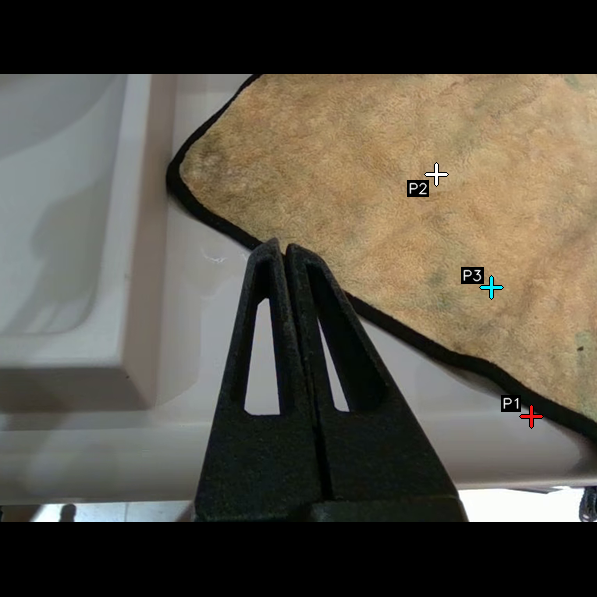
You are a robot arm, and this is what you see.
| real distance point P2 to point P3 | 8.5 centimeters. |
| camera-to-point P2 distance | 33.1 centimeters. |
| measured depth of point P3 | 29.5 centimeters. |
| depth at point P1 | 26.5 centimeters. |
